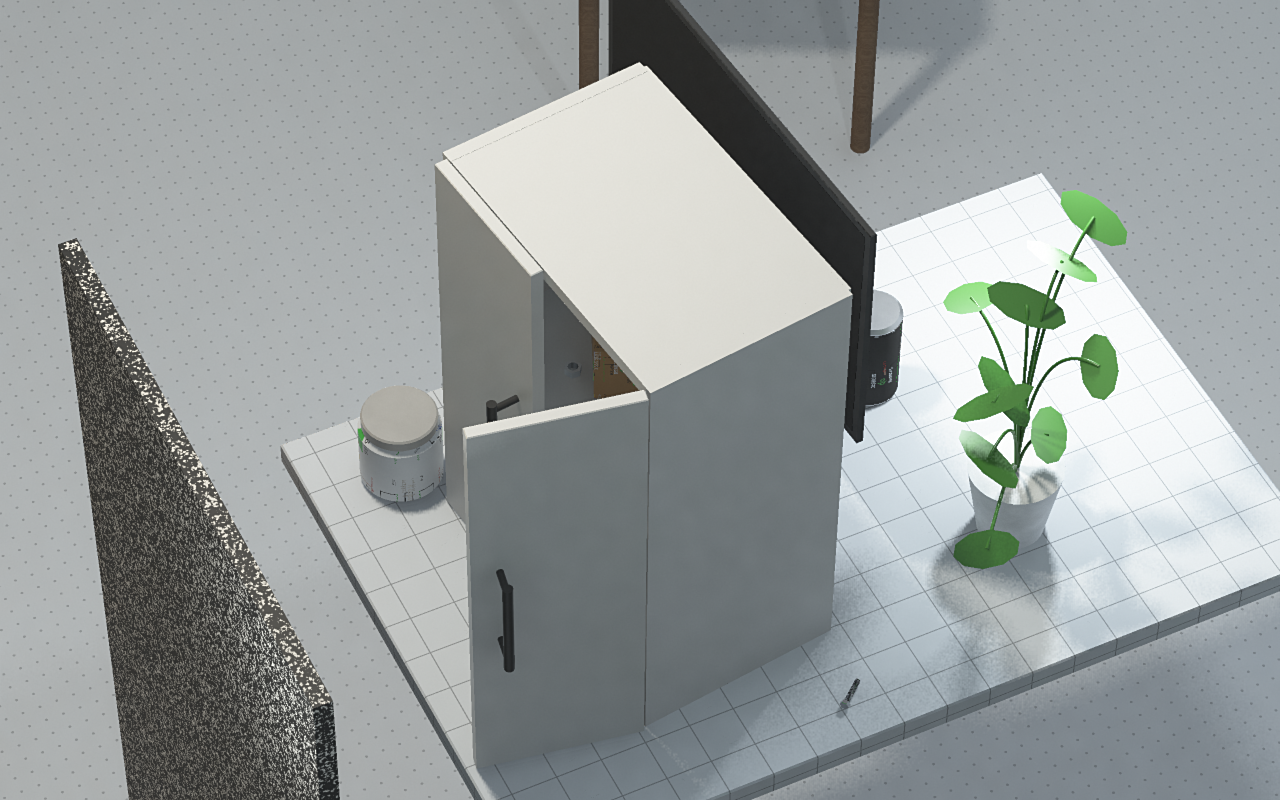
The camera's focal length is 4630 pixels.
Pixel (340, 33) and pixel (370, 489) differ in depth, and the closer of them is pixel (370, 489).
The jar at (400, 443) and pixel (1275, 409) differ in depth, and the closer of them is the jar at (400, 443).
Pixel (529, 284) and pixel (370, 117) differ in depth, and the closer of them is pixel (529, 284).
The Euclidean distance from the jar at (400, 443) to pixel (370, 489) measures 9 cm.
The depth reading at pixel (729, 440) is 446 cm.
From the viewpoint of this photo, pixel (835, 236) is 461 cm away.
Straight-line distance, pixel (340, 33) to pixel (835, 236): 213 cm.
